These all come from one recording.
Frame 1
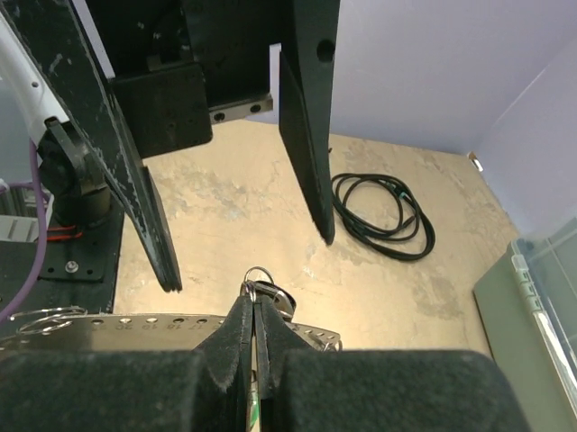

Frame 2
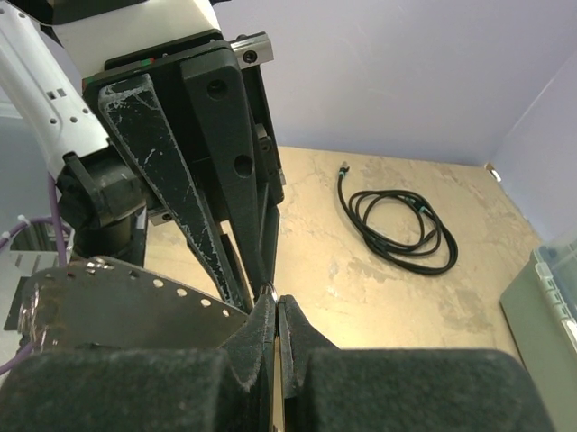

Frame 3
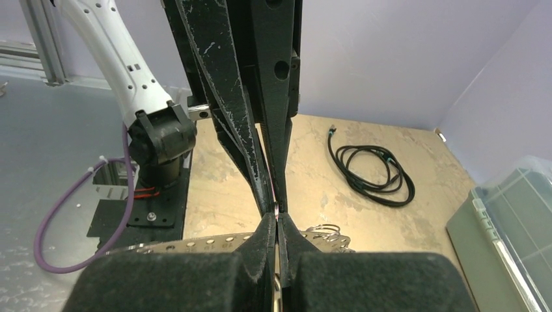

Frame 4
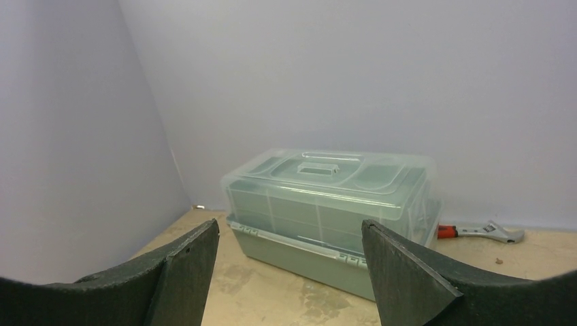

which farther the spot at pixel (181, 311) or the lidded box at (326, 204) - the lidded box at (326, 204)
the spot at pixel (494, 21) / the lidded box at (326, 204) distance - 44.7 cm
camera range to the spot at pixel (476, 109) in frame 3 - 78.0 cm
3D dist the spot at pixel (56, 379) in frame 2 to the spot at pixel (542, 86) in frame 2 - 97.0 cm
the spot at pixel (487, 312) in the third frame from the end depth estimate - 58.1 cm
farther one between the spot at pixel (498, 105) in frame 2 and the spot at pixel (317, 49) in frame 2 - the spot at pixel (498, 105) in frame 2
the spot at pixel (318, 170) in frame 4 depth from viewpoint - 57.9 cm
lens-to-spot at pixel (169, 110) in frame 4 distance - 91.4 cm
